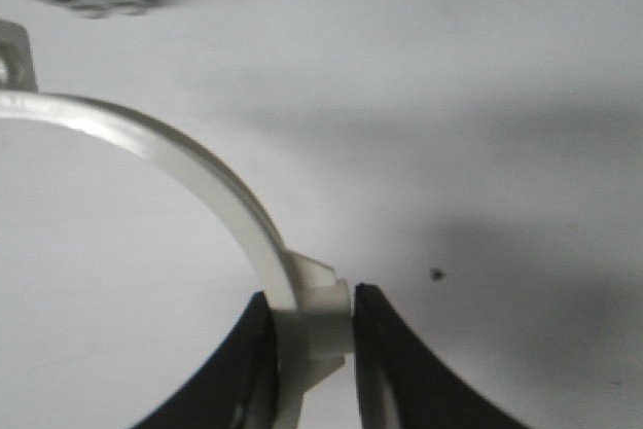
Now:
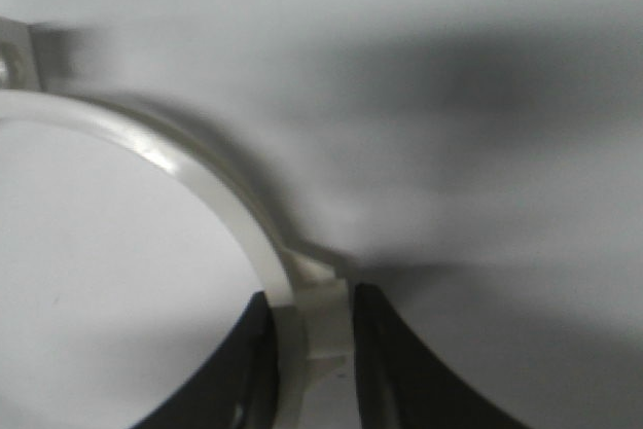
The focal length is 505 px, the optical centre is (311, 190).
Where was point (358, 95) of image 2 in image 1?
out of view
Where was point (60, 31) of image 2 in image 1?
out of view
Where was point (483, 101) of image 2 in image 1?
out of view
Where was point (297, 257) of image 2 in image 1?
moved
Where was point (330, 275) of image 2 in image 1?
moved
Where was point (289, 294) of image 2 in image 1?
moved
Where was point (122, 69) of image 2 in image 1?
out of view
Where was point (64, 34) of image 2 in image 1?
out of view
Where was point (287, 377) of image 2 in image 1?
on the gripper
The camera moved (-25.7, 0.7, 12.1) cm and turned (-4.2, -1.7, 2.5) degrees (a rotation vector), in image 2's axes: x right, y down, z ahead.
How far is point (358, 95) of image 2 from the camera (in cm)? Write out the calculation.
Match in image 1: out of view, so can't triangulate
Depth ~ 12.2 cm
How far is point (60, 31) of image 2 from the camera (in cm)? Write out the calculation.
Match in image 1: out of view, so can't triangulate
Depth ~ 12.4 cm
